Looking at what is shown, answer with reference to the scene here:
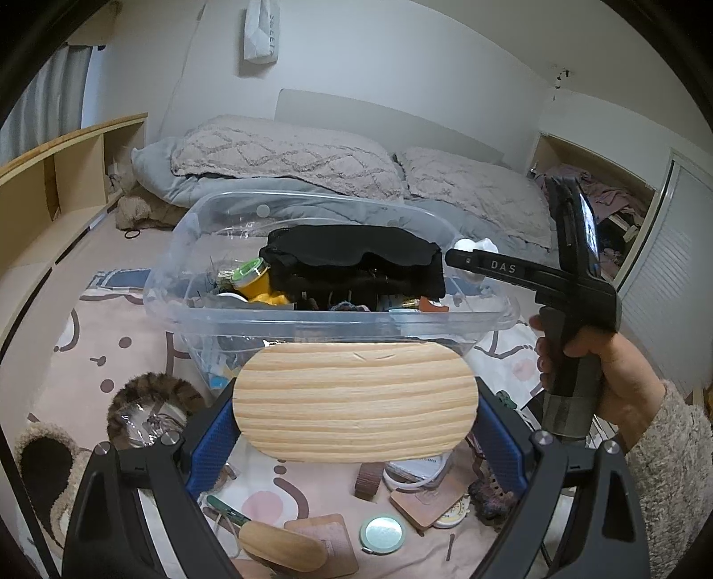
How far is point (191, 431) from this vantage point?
0.07 meters

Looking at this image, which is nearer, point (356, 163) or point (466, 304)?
point (466, 304)

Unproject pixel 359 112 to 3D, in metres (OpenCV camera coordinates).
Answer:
(0.023, -0.786, 0.920)

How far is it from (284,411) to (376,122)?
1194 mm

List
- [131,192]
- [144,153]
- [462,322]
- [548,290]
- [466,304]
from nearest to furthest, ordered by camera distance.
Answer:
[548,290] < [462,322] < [466,304] < [144,153] < [131,192]

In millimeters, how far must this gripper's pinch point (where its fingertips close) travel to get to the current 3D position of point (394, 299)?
267

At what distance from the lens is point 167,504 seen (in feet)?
0.14

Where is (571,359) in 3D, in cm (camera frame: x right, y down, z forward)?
(16.8, 4.2, 15.8)

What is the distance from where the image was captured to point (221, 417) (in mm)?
82

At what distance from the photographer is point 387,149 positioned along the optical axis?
105.8 cm

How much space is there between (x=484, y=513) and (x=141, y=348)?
20.76 inches

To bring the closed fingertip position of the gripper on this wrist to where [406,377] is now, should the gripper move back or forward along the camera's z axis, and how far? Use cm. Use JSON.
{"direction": "back", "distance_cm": 3.8}

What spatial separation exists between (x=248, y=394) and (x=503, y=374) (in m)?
0.49

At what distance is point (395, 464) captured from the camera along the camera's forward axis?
0.929ft

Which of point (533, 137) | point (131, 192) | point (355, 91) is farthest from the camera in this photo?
point (533, 137)

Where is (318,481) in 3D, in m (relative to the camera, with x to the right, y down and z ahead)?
(-0.040, 0.201, 0.264)

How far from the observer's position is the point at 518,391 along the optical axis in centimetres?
42.0

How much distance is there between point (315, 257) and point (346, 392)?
24.4 cm

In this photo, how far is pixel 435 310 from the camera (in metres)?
0.37

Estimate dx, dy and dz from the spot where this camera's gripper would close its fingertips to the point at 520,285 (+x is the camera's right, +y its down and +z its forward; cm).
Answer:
(12.2, -4.9, 4.3)

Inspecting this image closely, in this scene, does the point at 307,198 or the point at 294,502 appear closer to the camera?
the point at 294,502

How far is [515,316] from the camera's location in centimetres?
25.8

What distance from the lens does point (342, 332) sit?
0.20 m

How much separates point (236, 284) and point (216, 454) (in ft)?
0.81

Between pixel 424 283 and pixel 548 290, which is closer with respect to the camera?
pixel 548 290

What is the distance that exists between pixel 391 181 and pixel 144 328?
0.71m

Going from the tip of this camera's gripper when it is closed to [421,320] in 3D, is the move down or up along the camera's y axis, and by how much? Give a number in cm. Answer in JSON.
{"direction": "up", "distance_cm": 2.2}
